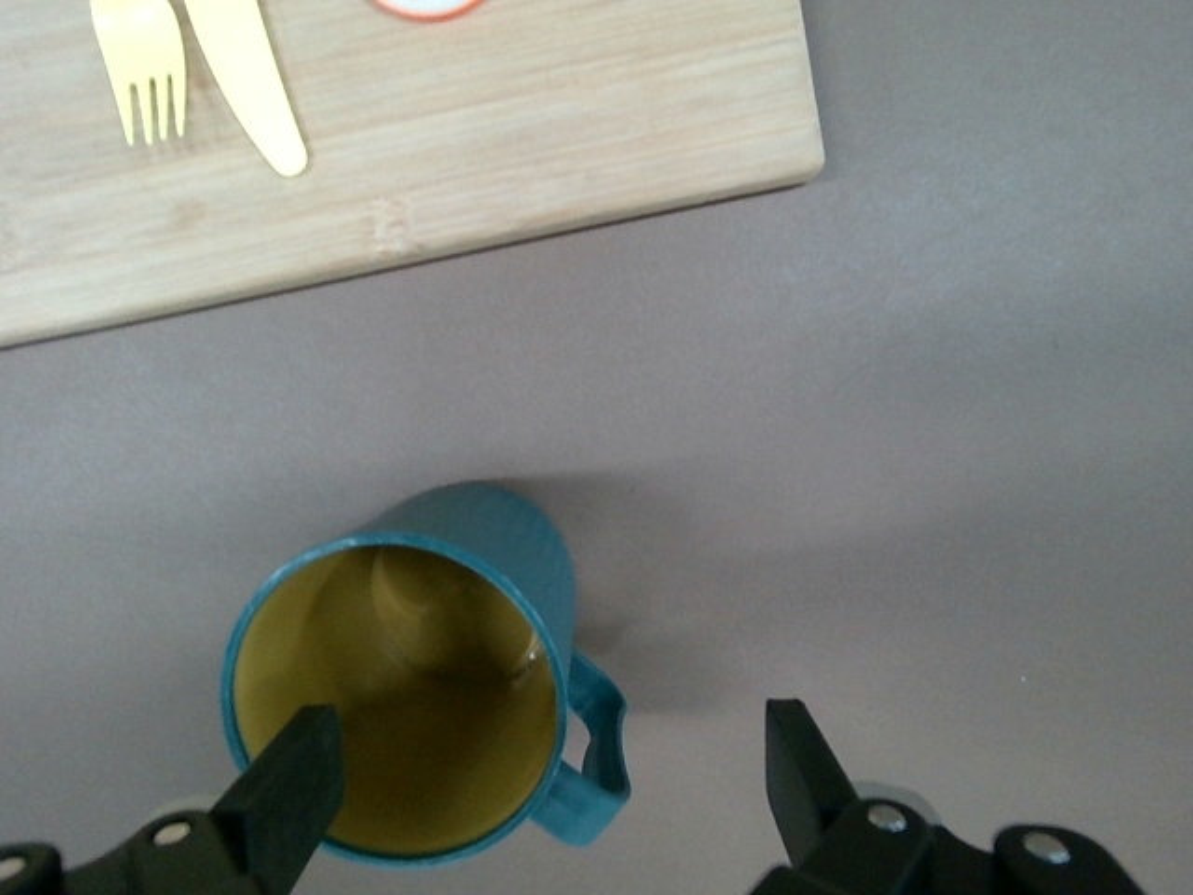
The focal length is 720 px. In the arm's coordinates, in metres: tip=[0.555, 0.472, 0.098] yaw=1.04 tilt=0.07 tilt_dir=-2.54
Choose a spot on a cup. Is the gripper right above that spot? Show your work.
Cup: at (429, 623)
Going straight down, the gripper lands at: (554, 711)
Gap right in the image ≈ -0.057 m
Gap up in the image ≈ -0.010 m, ignoring height (the point only appears above the landing spot because of the viewpoint)
Image right, in the arm's axes = (cos(yaw), sin(yaw)) = (cos(1.04), sin(1.04)) = (0.506, 0.862)
Image up, in the arm's axes = (-sin(yaw), cos(yaw)) = (-0.862, 0.506)
Move = gap right * image right + gap up * image up = -0.057 * (0.506, 0.862) + (-0.010) * (-0.862, 0.506) = (-0.020, -0.054) m
Target = tip + move = (0.555, 0.472) + (-0.020, -0.054) = (0.535, 0.418) m
Length of the move = sqrt((-0.020)^2 + (-0.054)^2) = 0.058 m
Lined up (within 0.02 m)? 0.058 >= 0.02, so no
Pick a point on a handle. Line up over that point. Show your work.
Handle: at (586, 797)
Going straight down, the gripper lands at: (554, 711)
Gap right in the image ≈ 0.006 m
Gap up in the image ≈ -0.028 m
Image right, in the arm's axes = (cos(yaw), sin(yaw)) = (cos(1.04), sin(1.04)) = (0.506, 0.862)
Image up, in the arm's axes = (-sin(yaw), cos(yaw)) = (-0.862, 0.506)
Move = gap right * image right + gap up * image up = 0.006 * (0.506, 0.862) + (-0.028) * (-0.862, 0.506) = (0.027, -0.009) m
Target = tip + move = (0.555, 0.472) + (0.027, -0.009) = (0.582, 0.463) m
Length of the move = sqrt(0.027^2 + (-0.009)^2) = 0.028 m
Already lined up (within 0.02 m)? 0.028 >= 0.02, so no
